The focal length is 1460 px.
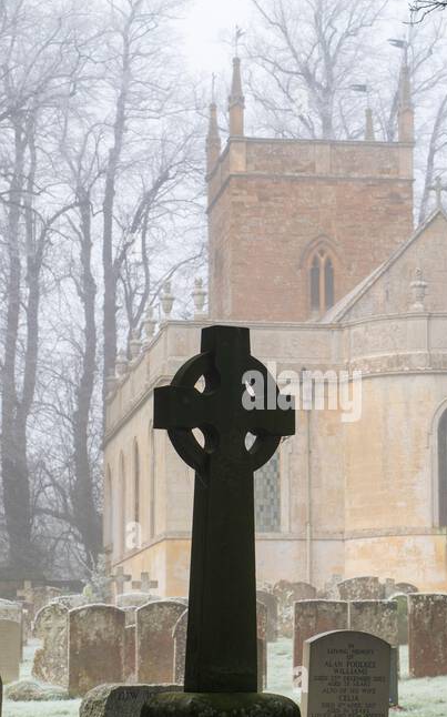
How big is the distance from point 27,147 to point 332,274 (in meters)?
12.6

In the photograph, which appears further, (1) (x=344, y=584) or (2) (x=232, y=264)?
(2) (x=232, y=264)

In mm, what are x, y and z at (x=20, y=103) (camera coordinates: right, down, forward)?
(-6490, -8143, 47880)

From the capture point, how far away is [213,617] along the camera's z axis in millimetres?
7146

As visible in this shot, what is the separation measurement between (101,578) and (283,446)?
21.4 feet

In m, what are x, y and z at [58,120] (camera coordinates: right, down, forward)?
(-5.69, -8.20, 51.51)

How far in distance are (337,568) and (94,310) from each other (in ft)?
68.6

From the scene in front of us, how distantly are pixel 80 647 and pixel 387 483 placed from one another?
56.7 ft

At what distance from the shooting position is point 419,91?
53760 mm

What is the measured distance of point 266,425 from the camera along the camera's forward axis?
24.7 feet

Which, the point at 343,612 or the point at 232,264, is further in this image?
the point at 232,264

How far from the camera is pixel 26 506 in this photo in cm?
4727

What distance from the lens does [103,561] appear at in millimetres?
45474

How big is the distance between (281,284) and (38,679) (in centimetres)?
2645

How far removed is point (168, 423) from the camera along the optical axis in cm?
739

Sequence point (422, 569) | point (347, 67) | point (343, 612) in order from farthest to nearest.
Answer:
1. point (347, 67)
2. point (422, 569)
3. point (343, 612)

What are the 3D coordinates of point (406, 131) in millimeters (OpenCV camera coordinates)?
(5932, -7332, 47542)

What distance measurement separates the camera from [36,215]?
49674 millimetres

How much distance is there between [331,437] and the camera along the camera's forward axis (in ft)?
116

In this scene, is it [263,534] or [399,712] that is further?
[263,534]

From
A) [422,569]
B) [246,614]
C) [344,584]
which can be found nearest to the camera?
[246,614]

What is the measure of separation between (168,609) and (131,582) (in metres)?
18.8

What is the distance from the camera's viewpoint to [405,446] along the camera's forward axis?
3407 centimetres
